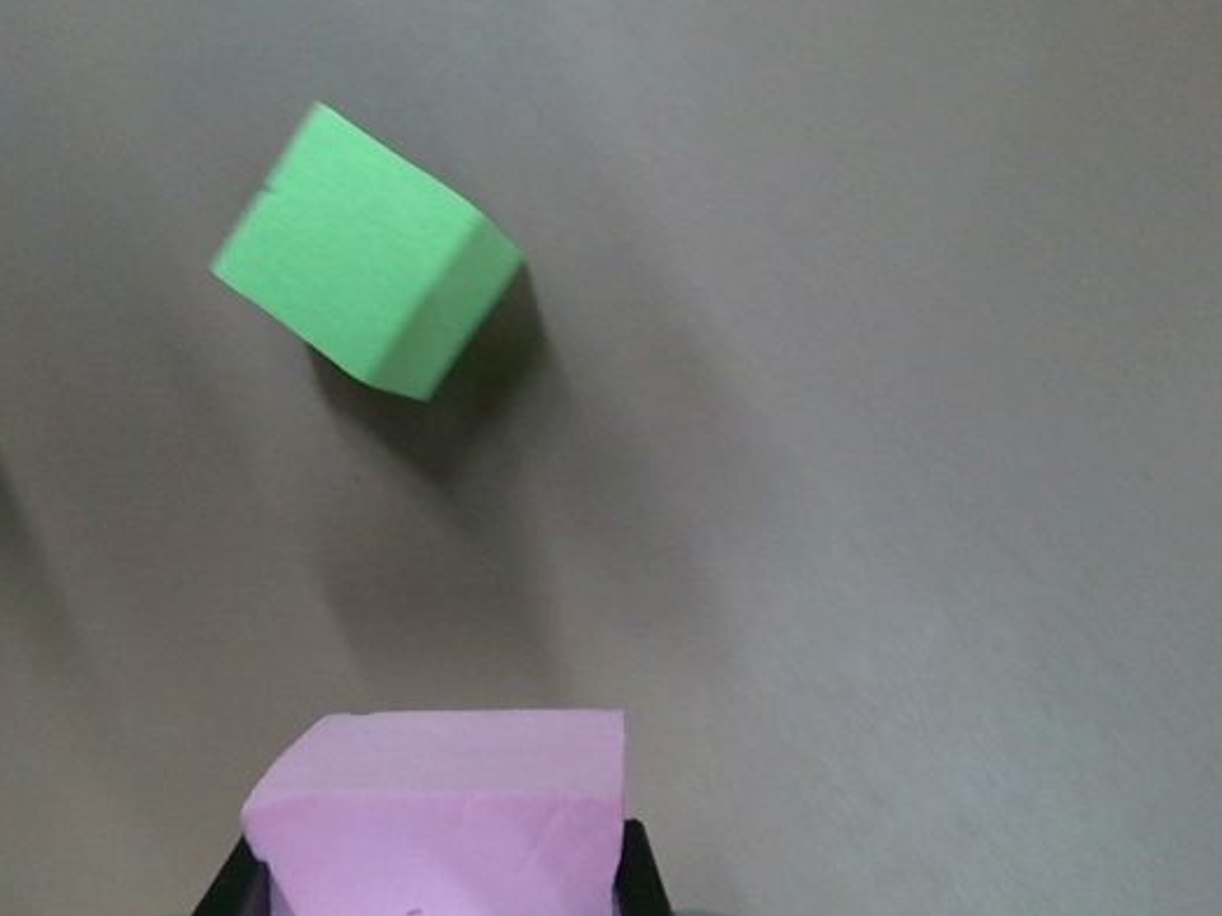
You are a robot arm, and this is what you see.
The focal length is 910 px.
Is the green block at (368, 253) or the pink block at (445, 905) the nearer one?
the pink block
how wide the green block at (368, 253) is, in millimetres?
79mm
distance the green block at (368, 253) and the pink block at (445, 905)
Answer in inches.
7.3in
